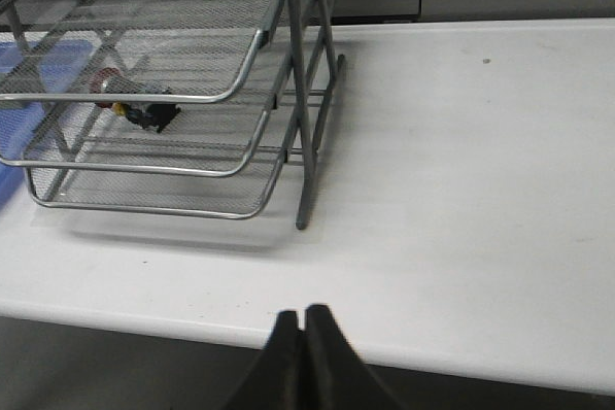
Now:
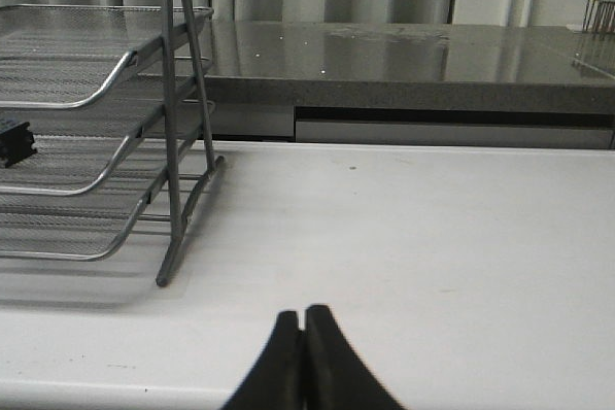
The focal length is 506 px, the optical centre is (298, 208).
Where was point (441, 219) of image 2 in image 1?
[586, 139]
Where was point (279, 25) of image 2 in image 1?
out of view
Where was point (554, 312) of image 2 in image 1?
out of view
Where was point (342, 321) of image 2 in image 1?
[471, 276]
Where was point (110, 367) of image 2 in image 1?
[270, 314]
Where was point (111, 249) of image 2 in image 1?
[258, 211]
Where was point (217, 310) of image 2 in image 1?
[353, 258]
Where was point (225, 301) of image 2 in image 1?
[359, 247]
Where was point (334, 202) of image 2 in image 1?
[465, 115]
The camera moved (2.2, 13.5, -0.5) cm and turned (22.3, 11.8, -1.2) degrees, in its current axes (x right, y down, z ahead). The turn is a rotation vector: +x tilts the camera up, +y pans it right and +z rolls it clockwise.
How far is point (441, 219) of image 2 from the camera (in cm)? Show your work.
Same point in image 1: (586, 139)
Lens distortion: small
Without the rotation = (586, 139) rotated by (-22.3, -11.8, 1.2) degrees = (464, 342)
Disparity in y = 342 - 219 = 123 px
Pixels from centre = 342 - 208 = 134 px
Depth = (focal length * move down - pixels from centre * move ahead) / disparity = (506 * 13.5 - 134 * (-0.5)) / 123 = (6831 - (-67)) / 123 = 6898 / 123 = 56.1 cm
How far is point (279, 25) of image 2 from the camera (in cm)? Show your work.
Same point in image 1: out of view, so can't triangulate
Estimated depth ~ 117.3 cm
